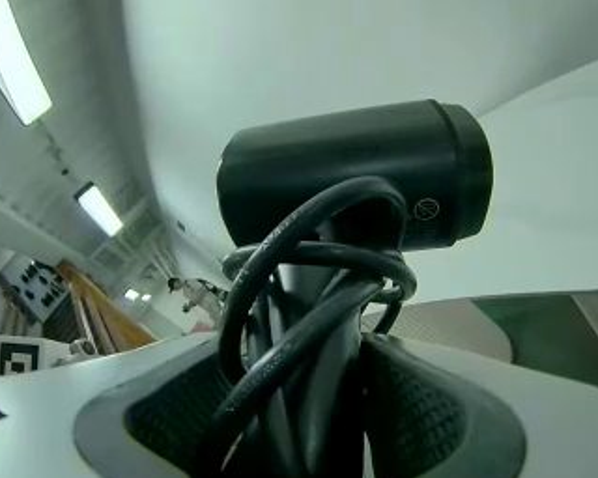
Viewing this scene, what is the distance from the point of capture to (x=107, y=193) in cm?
270.7

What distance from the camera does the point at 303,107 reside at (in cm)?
93.3

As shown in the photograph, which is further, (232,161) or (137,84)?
(137,84)

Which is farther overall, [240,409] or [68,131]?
[68,131]

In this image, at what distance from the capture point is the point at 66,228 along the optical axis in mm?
2471

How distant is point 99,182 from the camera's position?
246.3 centimetres

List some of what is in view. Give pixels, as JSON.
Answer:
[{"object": "hair dryer", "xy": [354, 176]}]

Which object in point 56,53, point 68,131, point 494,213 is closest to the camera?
point 494,213

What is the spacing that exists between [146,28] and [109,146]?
1621 millimetres

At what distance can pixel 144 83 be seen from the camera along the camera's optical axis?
135.9 cm

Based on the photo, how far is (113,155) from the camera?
7.751 ft

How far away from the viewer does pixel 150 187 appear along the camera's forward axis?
3.02 meters

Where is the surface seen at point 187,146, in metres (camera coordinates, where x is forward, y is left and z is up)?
(1.689, 0.725, 0.587)

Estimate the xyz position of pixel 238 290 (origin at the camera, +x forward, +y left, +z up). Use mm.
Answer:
(100, 22, -19)

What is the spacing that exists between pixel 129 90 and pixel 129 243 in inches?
118.28

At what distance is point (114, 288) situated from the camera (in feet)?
14.52

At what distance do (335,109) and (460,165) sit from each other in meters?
0.86

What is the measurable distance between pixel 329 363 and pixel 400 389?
0.03 meters
